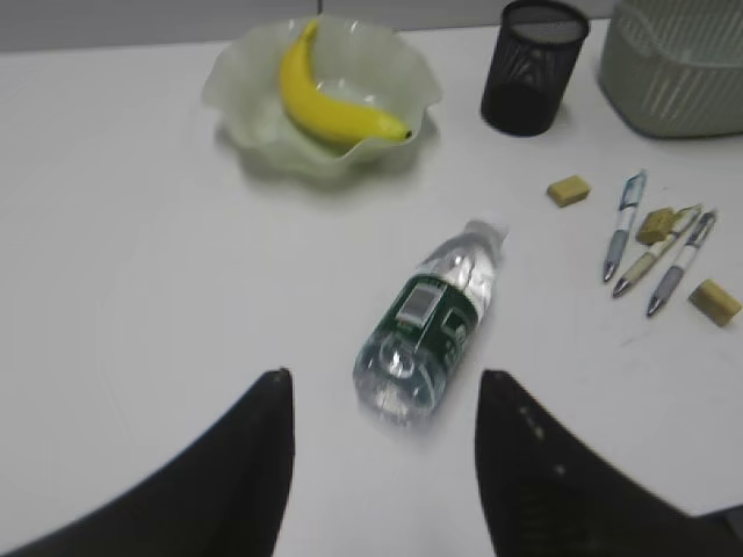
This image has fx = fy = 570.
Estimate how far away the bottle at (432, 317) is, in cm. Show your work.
True size ≈ 5.5 cm
Edge pixels: (396, 299), (470, 337)
Size in the image = sqrt((470 - 396)^2 + (337 - 299)^2) = 83 px
Depth = focal length * true size / size in the image = 570 * 5.5 / 83 = 37.8 cm
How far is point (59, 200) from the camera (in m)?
0.484
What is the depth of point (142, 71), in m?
0.603
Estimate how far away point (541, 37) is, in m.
0.545
